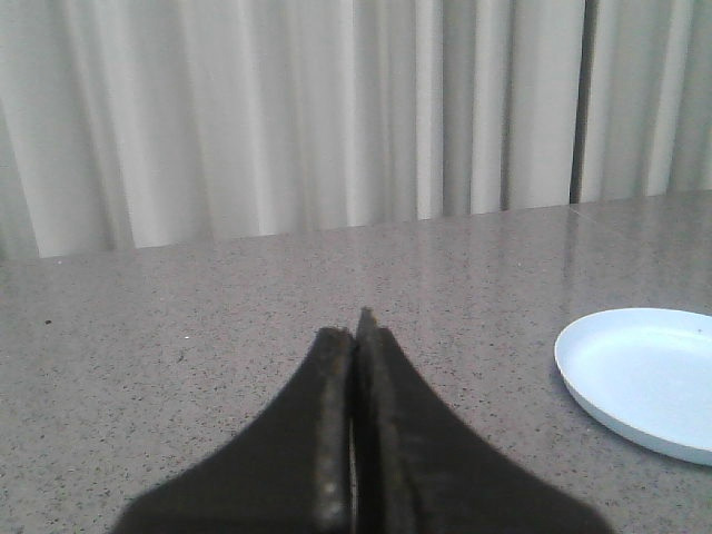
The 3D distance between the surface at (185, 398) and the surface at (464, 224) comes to 0.488 metres.
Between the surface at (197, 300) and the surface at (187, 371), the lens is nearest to the surface at (187, 371).
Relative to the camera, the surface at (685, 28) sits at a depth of 0.782 metres.
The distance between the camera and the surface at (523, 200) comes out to 0.871 metres.
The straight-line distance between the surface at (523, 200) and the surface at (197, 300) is 0.531 metres.
